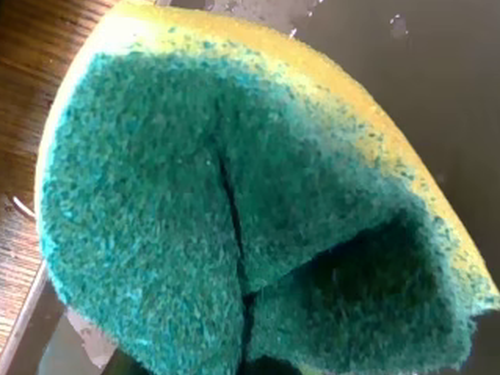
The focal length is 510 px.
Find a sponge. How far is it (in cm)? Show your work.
Pixel: (256, 236)
Endpoints: (68, 74), (426, 370)
Size in the image = √((426 − 68)² + (370 − 74)²) = 465 px
Actual size ≈ 6.5 cm
Distance from the camera = focal length × actual size / size in the image = 510 × 6.5 / 465 = 7.1 cm
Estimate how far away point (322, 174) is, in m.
0.068
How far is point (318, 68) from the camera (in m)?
0.070
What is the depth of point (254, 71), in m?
0.066
